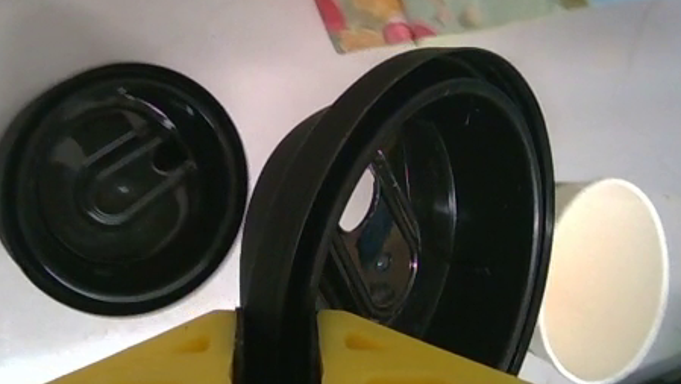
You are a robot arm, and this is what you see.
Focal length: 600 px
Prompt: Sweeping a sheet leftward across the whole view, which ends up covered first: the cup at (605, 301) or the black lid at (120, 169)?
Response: The cup

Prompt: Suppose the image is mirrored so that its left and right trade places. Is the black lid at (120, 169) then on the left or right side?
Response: Right

